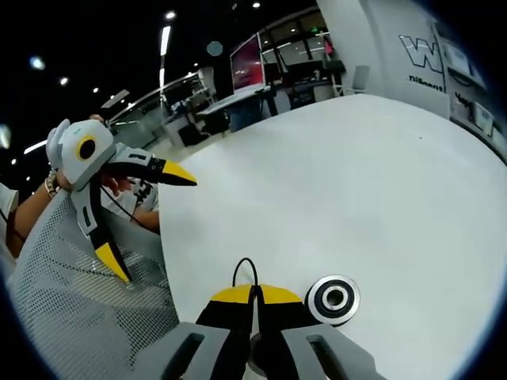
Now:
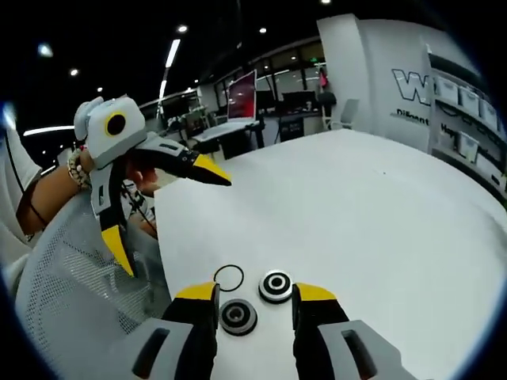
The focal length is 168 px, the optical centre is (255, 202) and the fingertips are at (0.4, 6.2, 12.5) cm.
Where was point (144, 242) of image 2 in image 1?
[142, 240]
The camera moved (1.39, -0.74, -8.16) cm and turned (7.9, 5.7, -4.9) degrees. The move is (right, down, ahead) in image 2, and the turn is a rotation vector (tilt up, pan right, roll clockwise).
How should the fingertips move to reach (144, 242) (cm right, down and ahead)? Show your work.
Match in image 1: (142, 240)
Lens distortion: large, but it mostly cancels out here
Corrected for the turn = (142, 240) rotated by (-7.9, -5.7, 4.9) degrees = (106, 257)
Shift in x = 106 - 144 = -38 px
Pixels from centre = 106 - 255 = -149 px
Depth = (focal length × move right - pixels from centre × move ahead) / shift = (168 × 1.39 - (-149) × (-8.16)) / (-38) = (233.52 - 1215.84) / (-38) = -982.32 / (-38) = 25.9 cm
Right of the camera ≈ -20.9 cm
Down from the camera ≈ 7.6 cm
Offset = (right, down, depth) - fingertips = (-20.9, 7.6, 25.9) - (0.4, 6.2, 12.5) = (-21.3, 1.4, 13.4) cm
Would the fingertips close on that exact spot? no
